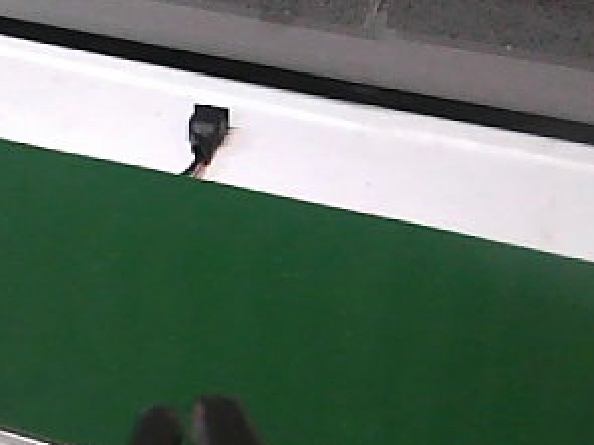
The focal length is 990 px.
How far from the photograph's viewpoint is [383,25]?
0.567 metres

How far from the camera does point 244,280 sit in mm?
396

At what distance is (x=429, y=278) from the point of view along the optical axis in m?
0.402

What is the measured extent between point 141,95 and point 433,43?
6.90 inches

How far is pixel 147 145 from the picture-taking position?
56.5cm

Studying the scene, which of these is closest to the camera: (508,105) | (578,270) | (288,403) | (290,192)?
(288,403)

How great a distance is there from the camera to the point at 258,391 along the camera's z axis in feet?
1.170

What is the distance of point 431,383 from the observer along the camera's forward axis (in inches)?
14.31

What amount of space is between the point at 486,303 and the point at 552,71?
0.694 ft

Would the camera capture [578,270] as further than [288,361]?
Yes

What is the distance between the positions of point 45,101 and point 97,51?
0.248 ft

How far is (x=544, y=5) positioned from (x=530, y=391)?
23.8 centimetres

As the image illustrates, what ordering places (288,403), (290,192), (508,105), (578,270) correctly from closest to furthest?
(288,403), (578,270), (290,192), (508,105)

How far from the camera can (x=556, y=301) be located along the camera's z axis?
15.62 inches

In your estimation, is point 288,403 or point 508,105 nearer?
point 288,403

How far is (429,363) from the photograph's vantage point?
0.370 m

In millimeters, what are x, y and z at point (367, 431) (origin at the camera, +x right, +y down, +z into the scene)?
(24, 72, 346)

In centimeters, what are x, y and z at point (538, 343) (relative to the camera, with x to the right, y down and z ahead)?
(8.8, 4.4, 38.1)

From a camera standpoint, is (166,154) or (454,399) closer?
(454,399)

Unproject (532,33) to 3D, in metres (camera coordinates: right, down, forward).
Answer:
(0.122, -0.099, 0.537)

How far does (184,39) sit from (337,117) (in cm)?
11.0

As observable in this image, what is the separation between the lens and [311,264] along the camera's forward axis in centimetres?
40.5

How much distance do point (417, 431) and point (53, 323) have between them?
14.0cm
